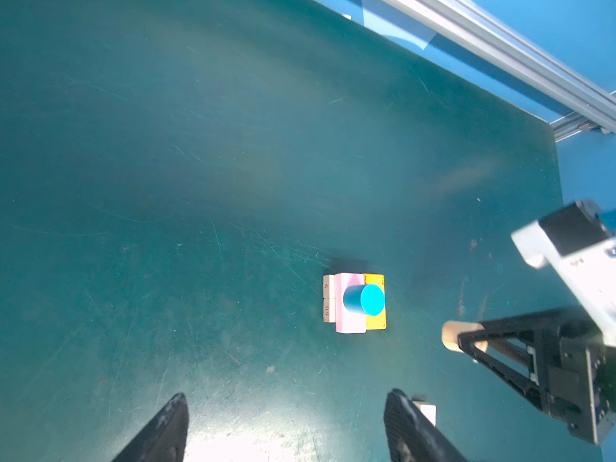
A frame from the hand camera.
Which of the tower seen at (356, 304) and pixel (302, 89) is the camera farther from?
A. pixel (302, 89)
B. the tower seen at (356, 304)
A.
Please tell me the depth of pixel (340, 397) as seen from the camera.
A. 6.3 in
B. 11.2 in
B.
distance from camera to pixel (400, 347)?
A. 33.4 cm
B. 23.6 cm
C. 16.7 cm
A.
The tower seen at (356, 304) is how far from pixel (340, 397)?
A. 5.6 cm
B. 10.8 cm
B.
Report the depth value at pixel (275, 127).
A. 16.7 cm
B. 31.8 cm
B.
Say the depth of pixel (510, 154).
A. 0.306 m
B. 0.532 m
B.
